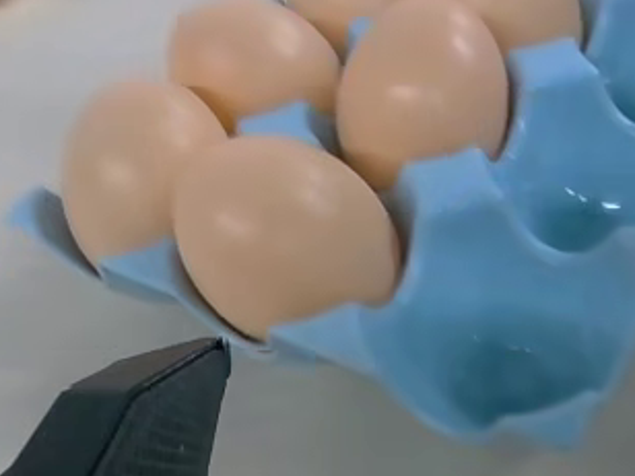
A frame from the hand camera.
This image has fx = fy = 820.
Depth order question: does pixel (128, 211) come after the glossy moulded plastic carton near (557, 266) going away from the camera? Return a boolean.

True

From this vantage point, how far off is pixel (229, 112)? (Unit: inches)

7.9 in.

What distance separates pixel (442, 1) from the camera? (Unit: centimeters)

18.9 cm.

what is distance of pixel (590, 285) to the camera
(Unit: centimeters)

15.2 cm.

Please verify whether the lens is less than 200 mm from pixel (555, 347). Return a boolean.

True

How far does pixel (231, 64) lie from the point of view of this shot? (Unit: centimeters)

19.9 cm.

